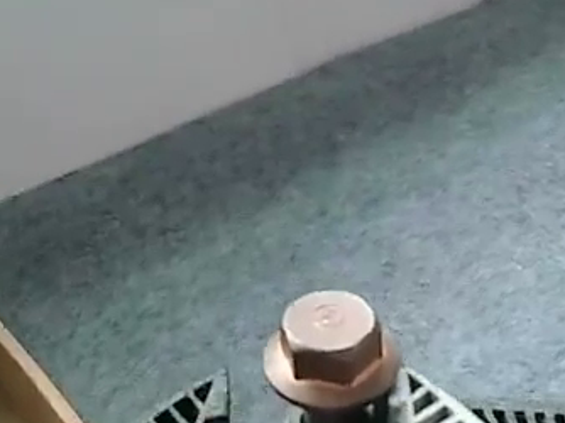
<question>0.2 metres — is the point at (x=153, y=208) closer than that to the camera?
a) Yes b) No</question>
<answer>b</answer>
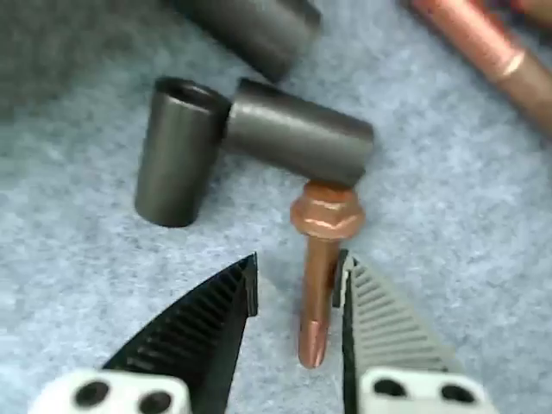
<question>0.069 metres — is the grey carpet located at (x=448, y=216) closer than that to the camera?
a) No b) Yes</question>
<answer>a</answer>
